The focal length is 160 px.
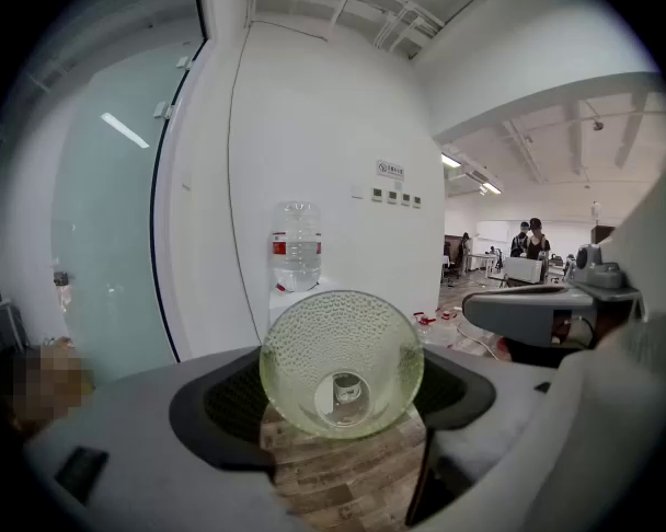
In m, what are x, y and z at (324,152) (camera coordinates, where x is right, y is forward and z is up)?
(-0.060, 0.961, 0.750)

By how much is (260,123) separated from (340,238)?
0.918 meters

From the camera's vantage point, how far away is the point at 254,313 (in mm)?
962

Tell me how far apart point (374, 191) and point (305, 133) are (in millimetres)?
627

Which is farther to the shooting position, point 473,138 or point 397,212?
point 473,138

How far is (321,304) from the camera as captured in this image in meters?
0.100

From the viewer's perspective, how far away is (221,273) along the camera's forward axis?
864mm

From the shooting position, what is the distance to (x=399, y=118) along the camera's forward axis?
1.105 m

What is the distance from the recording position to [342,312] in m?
0.100

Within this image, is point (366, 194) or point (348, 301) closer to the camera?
point (348, 301)

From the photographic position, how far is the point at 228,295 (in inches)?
35.14

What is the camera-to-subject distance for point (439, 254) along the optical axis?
147.2 cm

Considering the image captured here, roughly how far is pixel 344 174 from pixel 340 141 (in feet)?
0.814

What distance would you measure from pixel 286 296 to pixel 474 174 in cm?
527.3

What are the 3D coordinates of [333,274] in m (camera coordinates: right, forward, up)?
(0.003, 1.116, -0.056)

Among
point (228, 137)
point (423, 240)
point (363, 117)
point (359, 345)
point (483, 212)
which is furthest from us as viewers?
point (483, 212)

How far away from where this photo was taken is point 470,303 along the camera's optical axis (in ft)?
0.396

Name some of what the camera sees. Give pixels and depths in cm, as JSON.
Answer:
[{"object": "cup", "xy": [341, 359], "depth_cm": 10.0}]
